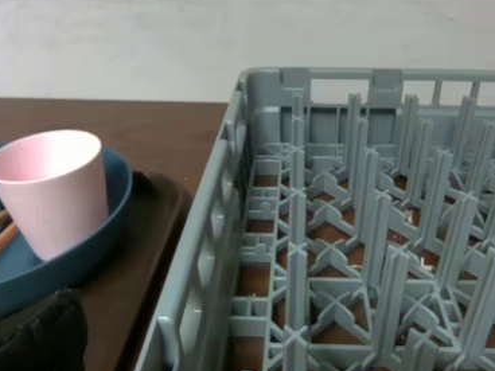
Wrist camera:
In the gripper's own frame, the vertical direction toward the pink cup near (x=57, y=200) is down.
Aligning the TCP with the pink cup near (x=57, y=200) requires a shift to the left.
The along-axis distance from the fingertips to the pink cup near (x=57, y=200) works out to 18 cm.
